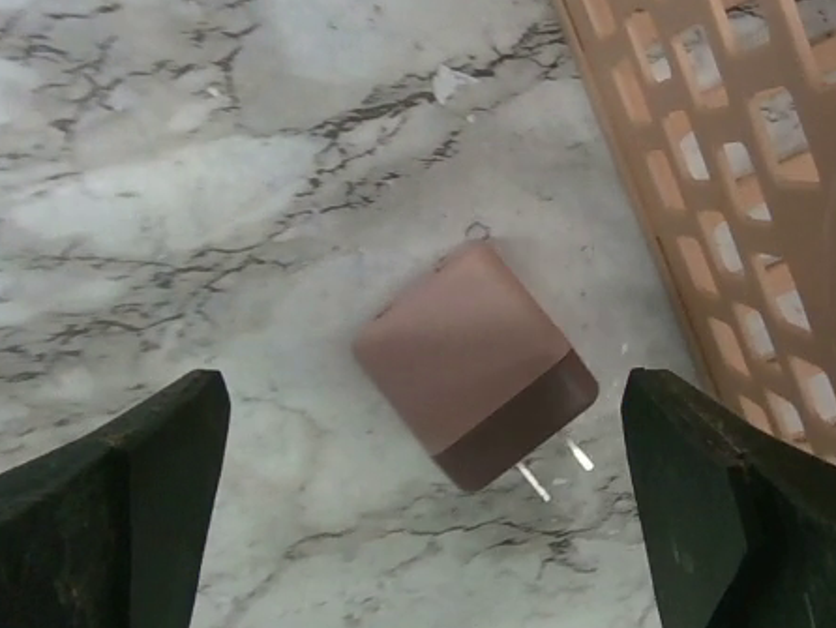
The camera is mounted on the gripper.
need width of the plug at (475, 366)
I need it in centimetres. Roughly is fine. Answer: 4cm.
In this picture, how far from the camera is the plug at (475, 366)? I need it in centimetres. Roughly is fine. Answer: 18cm.
